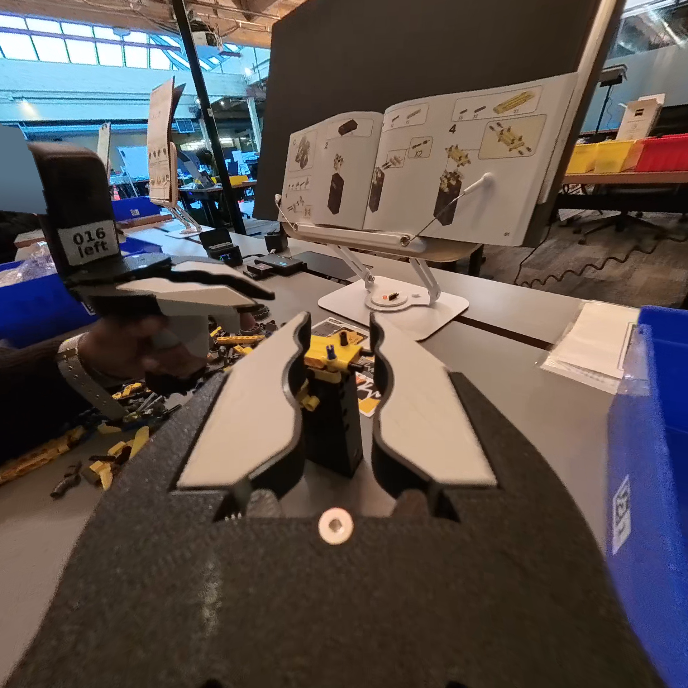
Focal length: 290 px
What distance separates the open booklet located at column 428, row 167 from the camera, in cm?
Approx. 29.3 cm
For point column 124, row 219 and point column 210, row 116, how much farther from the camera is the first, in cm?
Approx. 32.6 cm
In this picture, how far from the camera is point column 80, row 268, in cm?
Approx. 23.2 cm
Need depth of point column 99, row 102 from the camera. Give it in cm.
Approx. 482.6 cm
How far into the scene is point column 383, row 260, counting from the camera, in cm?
Approx. 70.9 cm
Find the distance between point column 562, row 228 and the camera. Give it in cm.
Approx. 324.8 cm
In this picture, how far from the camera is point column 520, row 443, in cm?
Approx. 7.2 cm
